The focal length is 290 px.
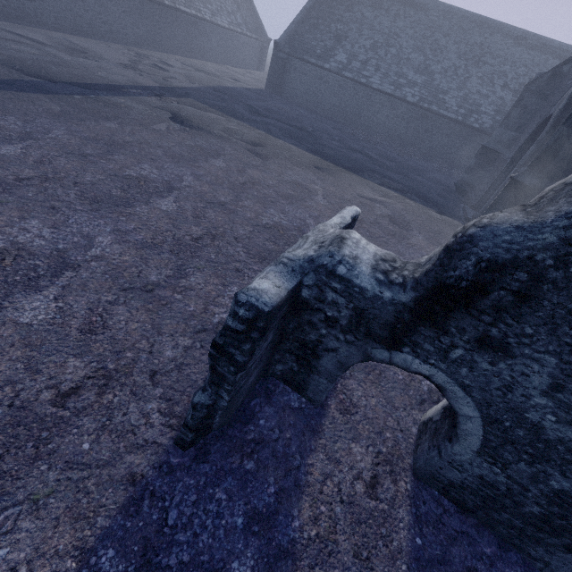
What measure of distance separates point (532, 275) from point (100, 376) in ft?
13.1

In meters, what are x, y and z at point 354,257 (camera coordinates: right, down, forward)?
(0.64, -0.26, 2.69)

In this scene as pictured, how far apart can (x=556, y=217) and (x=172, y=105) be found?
13.9 meters

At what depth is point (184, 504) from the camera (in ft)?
8.27

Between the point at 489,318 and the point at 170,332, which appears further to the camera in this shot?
the point at 170,332

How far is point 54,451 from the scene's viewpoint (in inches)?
99.4

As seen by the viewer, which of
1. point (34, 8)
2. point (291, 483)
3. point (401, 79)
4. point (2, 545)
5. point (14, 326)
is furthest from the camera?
point (401, 79)

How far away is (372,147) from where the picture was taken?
61.3ft

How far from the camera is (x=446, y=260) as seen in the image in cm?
221

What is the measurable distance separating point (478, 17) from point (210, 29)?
21.9m

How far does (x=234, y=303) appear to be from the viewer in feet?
7.69

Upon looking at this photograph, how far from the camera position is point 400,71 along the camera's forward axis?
2091 cm

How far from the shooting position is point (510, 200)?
8336mm

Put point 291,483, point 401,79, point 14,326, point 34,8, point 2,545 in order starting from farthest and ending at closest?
point 401,79, point 34,8, point 14,326, point 291,483, point 2,545

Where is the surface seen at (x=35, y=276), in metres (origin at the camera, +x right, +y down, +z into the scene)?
(-3.34, -0.12, 3.81)

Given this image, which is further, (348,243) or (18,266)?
(18,266)

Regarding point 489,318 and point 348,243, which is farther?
point 348,243

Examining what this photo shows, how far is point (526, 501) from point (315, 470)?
1988 millimetres

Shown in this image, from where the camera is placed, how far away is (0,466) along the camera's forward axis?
7.72ft

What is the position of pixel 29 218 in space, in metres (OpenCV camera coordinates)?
(-4.11, -1.08, 4.58)

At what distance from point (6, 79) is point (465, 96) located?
24948 mm

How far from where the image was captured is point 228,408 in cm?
281

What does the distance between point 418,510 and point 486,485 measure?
74 cm
